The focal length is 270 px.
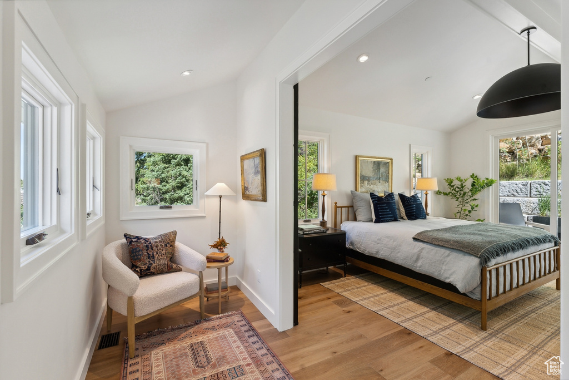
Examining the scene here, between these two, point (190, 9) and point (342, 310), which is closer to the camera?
point (190, 9)

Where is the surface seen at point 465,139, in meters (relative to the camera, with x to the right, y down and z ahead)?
(3.69, -1.02, 5.57)

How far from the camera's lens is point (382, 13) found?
4.77ft

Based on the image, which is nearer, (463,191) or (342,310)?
(342,310)

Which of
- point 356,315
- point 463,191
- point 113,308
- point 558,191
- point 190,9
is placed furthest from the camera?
point 463,191

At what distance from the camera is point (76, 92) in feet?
5.41

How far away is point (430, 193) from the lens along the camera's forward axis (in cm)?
561

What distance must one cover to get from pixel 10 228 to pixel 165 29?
1.48 metres

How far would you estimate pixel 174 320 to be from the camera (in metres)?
2.58

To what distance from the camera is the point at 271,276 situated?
2.58 meters

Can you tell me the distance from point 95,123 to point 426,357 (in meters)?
3.15

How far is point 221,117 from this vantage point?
11.2 ft

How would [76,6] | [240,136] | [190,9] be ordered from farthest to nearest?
1. [240,136]
2. [190,9]
3. [76,6]

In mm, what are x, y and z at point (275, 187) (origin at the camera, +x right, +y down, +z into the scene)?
(-83, -20, 2479)

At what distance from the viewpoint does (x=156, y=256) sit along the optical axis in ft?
8.52

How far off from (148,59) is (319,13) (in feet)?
4.27

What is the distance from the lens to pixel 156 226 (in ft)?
10.2

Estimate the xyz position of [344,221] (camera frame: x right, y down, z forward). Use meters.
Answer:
(0.96, 0.50, 4.35)

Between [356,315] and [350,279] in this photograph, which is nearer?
[356,315]

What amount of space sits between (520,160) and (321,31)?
4.93 metres

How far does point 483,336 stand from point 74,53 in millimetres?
3647

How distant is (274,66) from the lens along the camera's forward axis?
2.51m

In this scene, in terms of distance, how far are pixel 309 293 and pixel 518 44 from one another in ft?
12.7
